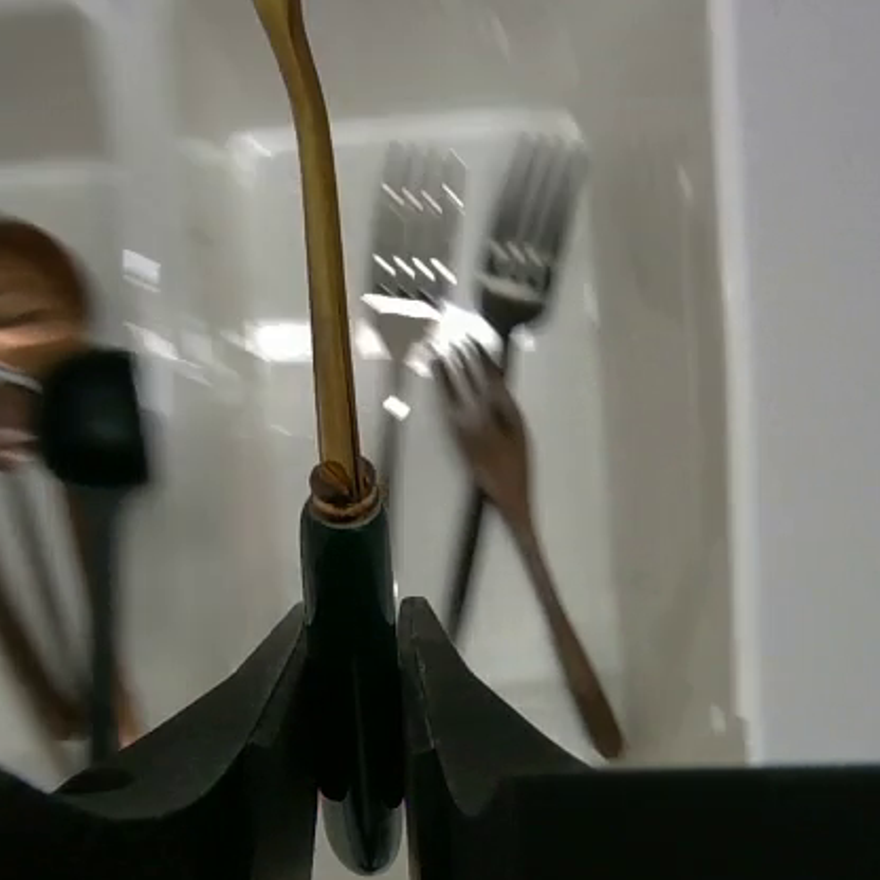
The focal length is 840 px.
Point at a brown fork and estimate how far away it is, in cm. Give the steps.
Pixel: (485, 419)
Edge pixels: (455, 352), (624, 745)
Apparent size = √((624 - 455)² + (745 - 352)²) = 428 px
Real size ≈ 15.7 cm
Depth = focal length · real size / apparent size = 840 · 15.7 / 428 = 30.8 cm
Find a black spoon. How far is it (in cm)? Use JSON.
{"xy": [89, 434], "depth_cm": 26.2}
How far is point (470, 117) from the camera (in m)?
0.28
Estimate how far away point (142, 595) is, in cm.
29.6
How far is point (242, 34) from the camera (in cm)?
21.3
